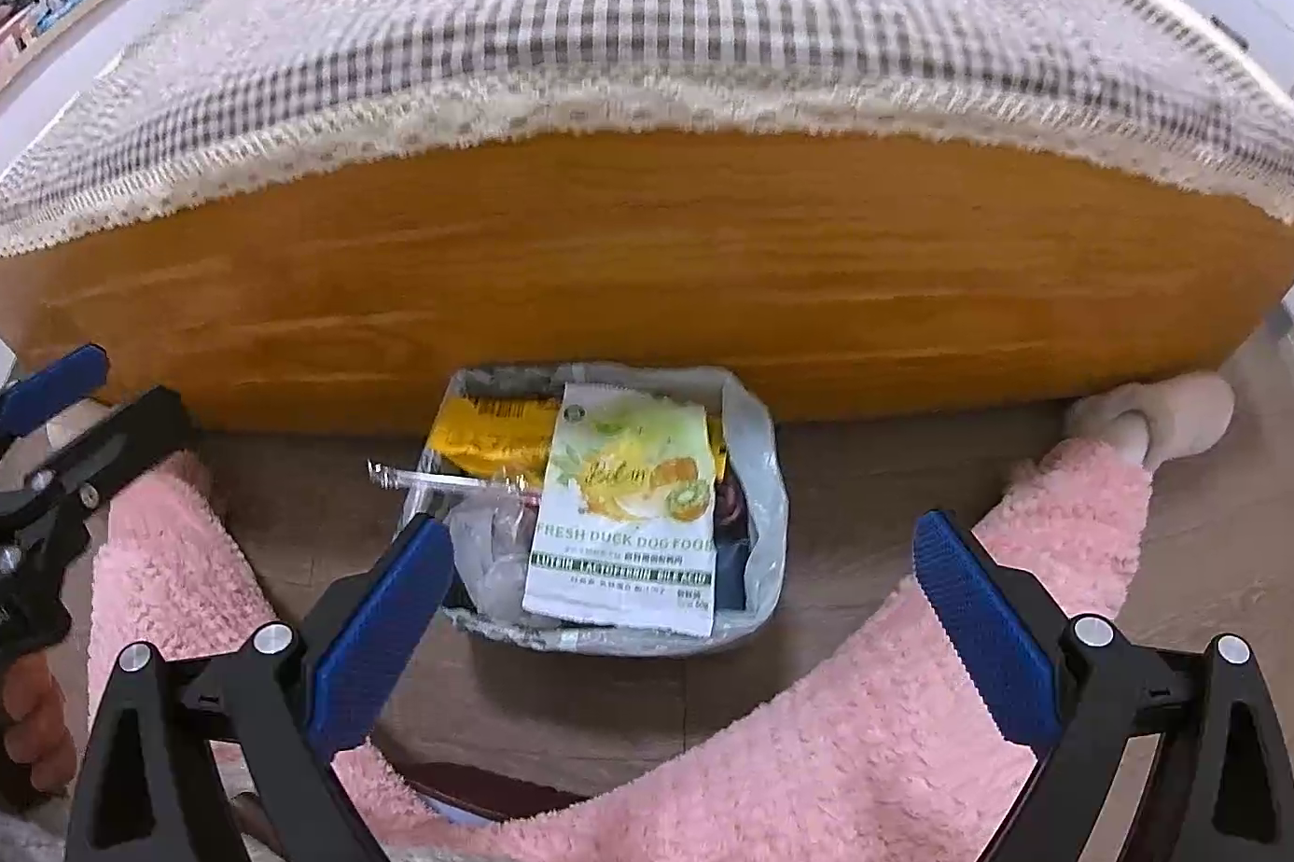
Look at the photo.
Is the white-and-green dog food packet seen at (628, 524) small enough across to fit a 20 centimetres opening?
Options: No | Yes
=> Yes
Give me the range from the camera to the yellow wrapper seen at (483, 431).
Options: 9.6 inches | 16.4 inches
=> 16.4 inches
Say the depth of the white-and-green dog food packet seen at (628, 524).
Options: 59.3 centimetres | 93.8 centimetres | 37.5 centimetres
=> 37.5 centimetres
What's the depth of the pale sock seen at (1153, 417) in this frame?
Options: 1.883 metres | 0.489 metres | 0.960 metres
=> 0.489 metres
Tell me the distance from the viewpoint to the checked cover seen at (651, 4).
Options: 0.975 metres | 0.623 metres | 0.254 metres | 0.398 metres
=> 0.254 metres
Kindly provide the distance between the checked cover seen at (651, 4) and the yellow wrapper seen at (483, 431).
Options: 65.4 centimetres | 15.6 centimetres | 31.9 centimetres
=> 31.9 centimetres
